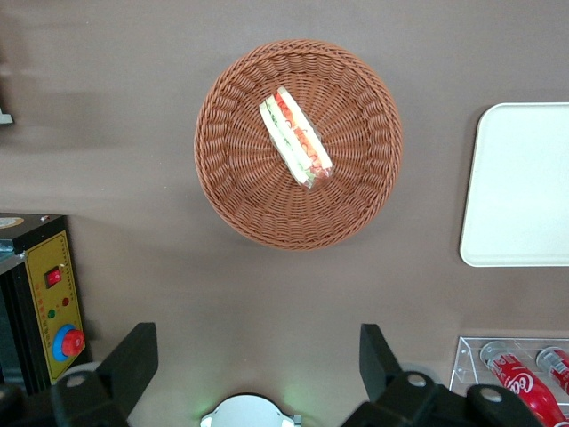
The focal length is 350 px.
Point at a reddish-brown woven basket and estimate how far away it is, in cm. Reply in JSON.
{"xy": [250, 186], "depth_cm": 54.8}
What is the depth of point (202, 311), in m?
0.630
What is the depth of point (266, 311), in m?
0.628
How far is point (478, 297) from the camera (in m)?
0.614
